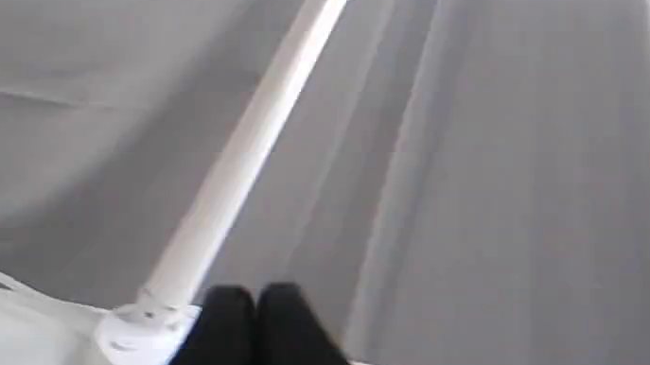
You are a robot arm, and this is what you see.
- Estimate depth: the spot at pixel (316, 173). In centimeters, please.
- 147.0 centimeters from the camera.
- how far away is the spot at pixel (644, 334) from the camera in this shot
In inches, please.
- 62.0 inches or so.
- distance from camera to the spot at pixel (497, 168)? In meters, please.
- Estimated at 1.491 meters.
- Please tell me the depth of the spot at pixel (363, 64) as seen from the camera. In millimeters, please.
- 1436 millimeters, roughly.
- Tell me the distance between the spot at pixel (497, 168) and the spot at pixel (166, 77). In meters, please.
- ~0.583 meters
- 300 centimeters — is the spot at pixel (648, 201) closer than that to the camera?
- Yes
